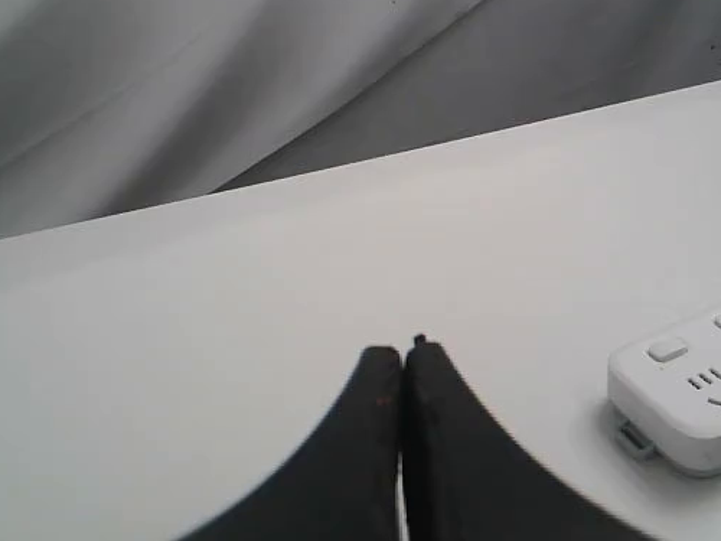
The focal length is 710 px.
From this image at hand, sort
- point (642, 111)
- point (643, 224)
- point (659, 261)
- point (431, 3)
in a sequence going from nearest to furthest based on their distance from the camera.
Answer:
1. point (659, 261)
2. point (643, 224)
3. point (642, 111)
4. point (431, 3)

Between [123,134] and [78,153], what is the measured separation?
63 millimetres

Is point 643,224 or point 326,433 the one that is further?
point 643,224

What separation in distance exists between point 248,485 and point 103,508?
7.7 centimetres

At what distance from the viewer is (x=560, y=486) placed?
0.245ft

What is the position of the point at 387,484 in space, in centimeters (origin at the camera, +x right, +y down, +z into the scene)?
(0.3, 2.4, 8.3)

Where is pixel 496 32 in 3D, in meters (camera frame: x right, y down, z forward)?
(0.198, -0.347, 1.012)

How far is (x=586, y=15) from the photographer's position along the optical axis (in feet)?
3.373

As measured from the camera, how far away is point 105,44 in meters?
0.902

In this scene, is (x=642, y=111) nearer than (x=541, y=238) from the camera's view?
No

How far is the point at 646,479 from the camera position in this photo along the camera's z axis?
32.5cm

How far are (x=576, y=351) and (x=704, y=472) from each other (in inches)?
4.05

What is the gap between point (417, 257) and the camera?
520 millimetres

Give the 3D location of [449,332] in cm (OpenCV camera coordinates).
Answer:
(5.5, 3.9, 44.1)

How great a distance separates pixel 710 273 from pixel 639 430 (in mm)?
152

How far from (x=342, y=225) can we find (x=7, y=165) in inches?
23.35

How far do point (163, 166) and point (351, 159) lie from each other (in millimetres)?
268

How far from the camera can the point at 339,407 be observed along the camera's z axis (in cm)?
9.5

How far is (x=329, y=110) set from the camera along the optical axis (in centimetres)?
101.7

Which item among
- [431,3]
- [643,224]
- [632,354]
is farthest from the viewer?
[431,3]

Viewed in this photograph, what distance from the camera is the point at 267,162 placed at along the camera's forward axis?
40.85 inches

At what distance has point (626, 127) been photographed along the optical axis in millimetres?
632

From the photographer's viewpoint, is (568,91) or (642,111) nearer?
(642,111)
